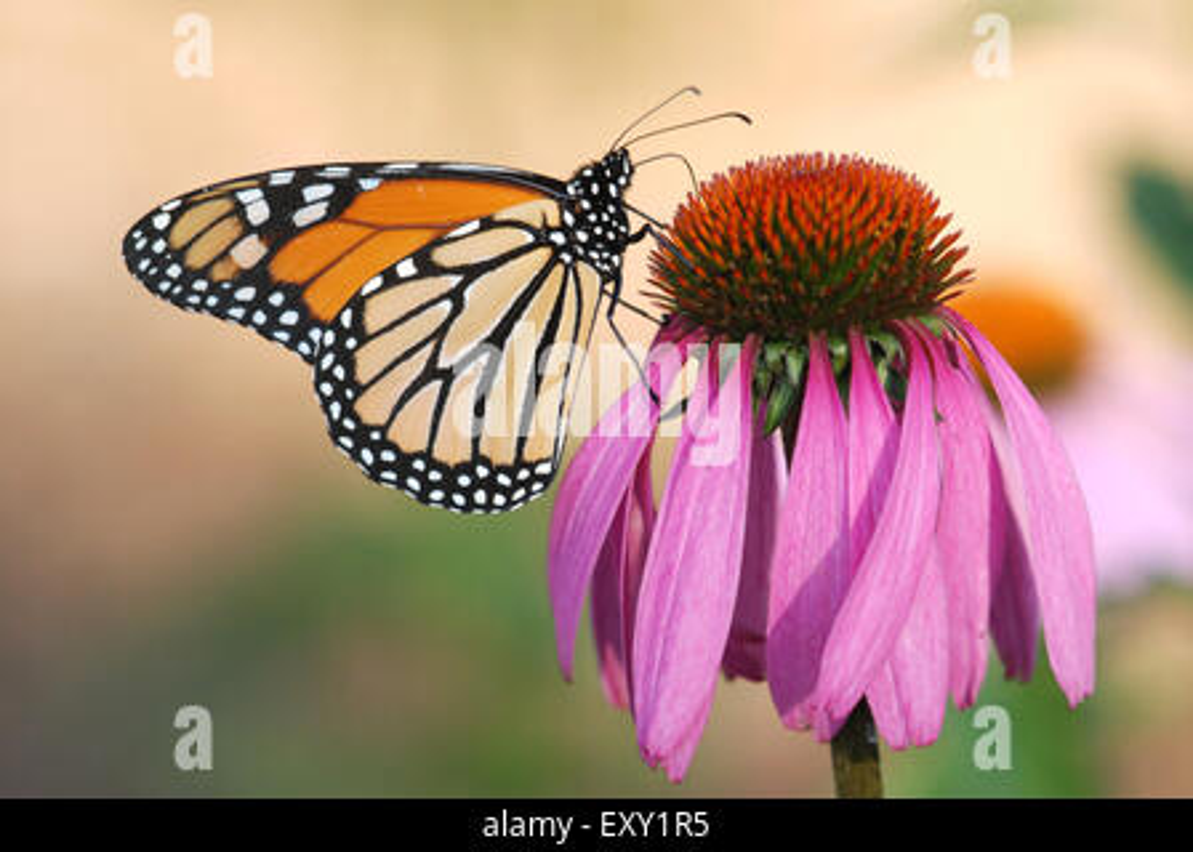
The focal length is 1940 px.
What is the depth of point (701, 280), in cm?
21.3
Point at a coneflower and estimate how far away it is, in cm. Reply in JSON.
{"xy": [821, 480], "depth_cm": 19.4}
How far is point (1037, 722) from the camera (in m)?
0.27
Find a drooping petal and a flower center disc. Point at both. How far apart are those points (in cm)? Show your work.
Drooping petal: at (696, 563), depth ≈ 19.3 cm
Flower center disc: at (805, 248), depth ≈ 20.8 cm
Gap in the image plane ≈ 3.5 cm
Depth gap = 20.8 − 19.3 = 1.5 cm
Straight-line distance = √(gap in the image plane² + depth gap²) = √(3.5² + 1.5²) = 3.8 cm
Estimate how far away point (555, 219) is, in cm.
25.6
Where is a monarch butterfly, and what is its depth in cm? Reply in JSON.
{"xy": [411, 302], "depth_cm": 25.4}
